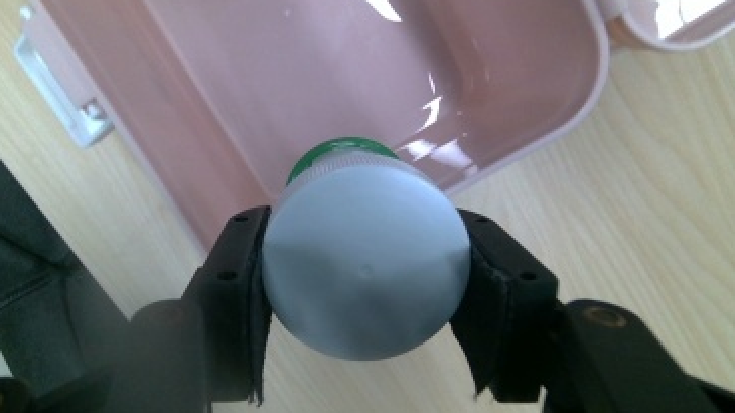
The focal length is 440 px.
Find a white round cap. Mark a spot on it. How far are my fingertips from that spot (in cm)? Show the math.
Where the fingertips would meet: at (352, 240), depth ≈ 11.2 cm
White round cap: at (367, 256), depth ≈ 8.3 cm
Ahead = object depth − fingertip depth = 8.3 − 11.2 = -2.9 cm
Right of the fingertips ≈ 0.1 cm
Down from the fingertips ≈ 0.1 cm
Distance = √(ahead² + right² + down²) = √((-2.9)² + 0.1² + 0.1²) = 2.9 cm
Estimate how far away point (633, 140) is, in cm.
27.8
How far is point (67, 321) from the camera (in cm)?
38.7
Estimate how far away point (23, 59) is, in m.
0.172
